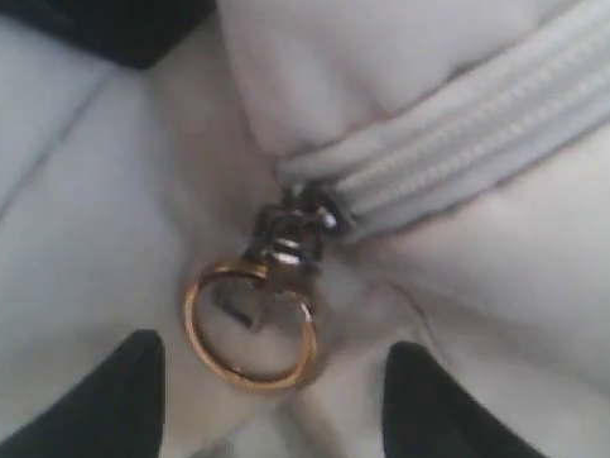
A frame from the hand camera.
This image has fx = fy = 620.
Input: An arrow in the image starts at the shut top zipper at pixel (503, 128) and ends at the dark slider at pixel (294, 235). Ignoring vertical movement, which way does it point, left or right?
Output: left
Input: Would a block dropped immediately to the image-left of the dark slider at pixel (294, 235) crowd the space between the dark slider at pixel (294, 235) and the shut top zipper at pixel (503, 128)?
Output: no
